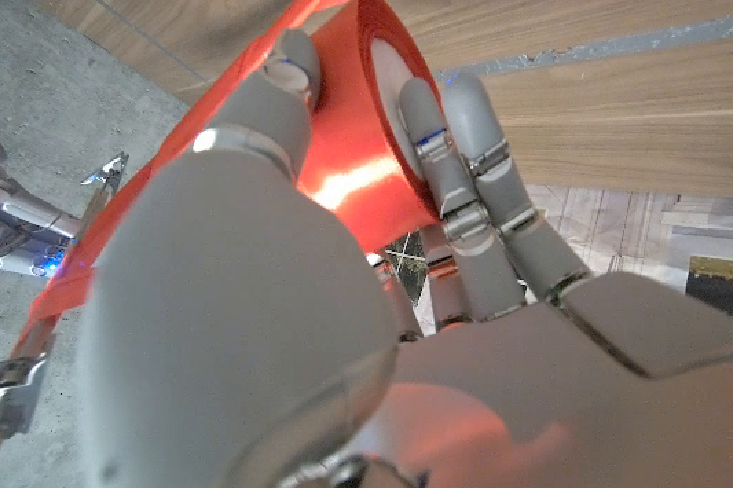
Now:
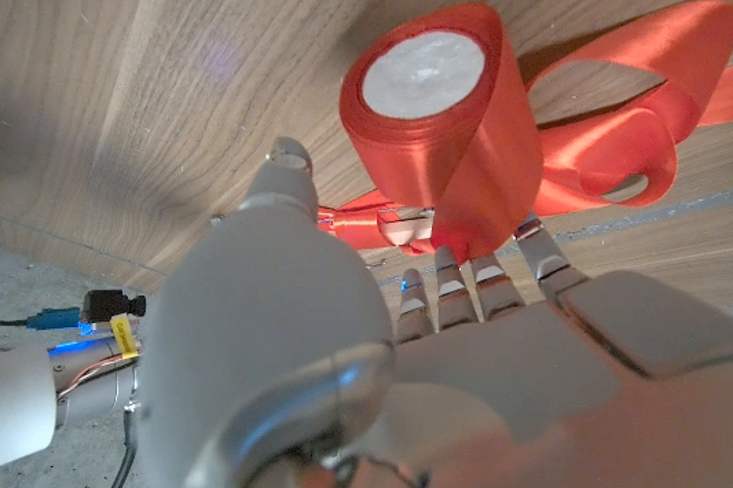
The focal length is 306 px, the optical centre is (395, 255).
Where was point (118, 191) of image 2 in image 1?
out of view
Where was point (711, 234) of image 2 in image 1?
[681, 87]
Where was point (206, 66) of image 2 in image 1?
out of view
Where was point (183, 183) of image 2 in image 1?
out of view
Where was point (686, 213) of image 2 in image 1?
[669, 48]
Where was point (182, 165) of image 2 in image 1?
out of view
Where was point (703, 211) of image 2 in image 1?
[685, 47]
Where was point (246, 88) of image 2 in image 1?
out of view
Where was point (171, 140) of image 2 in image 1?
out of view
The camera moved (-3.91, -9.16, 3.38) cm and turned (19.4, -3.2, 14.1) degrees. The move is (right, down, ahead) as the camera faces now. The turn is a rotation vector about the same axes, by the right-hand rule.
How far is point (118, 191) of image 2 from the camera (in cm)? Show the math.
Match in image 1: out of view, so can't triangulate
Estimated depth ≈ 36.3 cm
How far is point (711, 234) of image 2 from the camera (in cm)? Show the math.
Match in image 1: (681, 87)
Lens distortion: small, but non-square pixels can throw off triangulation
Estimated depth ≈ 29.2 cm
